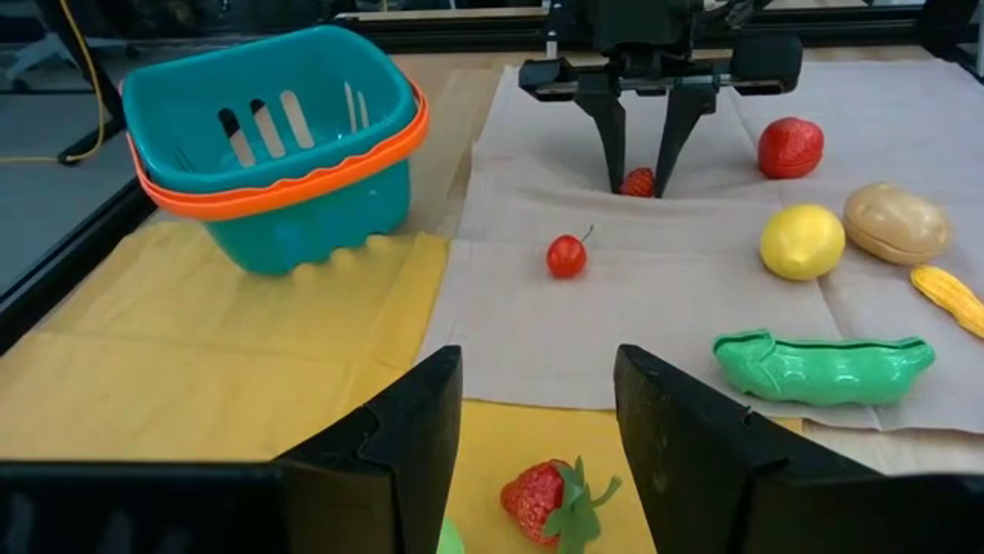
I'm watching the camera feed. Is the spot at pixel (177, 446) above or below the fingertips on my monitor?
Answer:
below
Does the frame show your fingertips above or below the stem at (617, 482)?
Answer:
above
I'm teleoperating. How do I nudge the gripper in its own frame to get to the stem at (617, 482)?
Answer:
right: 4.2 cm, down: 9.9 cm, forward: 7.6 cm
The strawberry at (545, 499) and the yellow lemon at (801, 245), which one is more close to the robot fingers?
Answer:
the strawberry
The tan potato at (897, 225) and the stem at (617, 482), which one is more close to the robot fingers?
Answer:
the stem
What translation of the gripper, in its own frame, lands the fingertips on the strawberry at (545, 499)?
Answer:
right: 0.8 cm, down: 8.7 cm, forward: 5.3 cm
